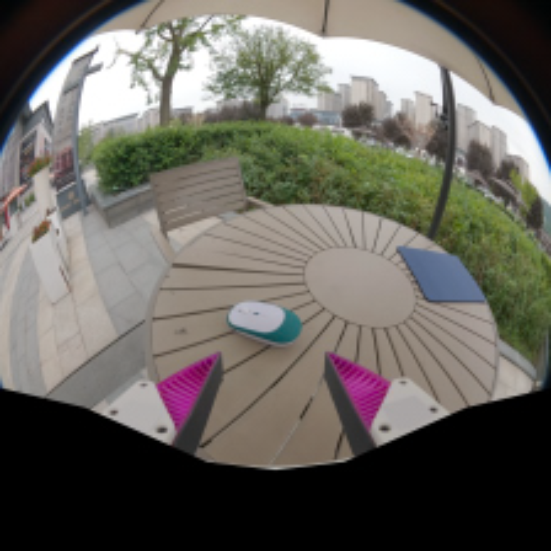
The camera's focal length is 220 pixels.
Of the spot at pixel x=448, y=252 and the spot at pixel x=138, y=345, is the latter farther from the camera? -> No.
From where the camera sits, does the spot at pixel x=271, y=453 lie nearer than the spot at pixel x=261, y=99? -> Yes.
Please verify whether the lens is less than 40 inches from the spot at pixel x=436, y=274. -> Yes.
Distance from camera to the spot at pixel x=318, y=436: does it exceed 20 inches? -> No.
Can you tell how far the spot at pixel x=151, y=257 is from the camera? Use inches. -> 66.2 inches.
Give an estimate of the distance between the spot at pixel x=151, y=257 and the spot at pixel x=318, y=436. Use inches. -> 75.6 inches.
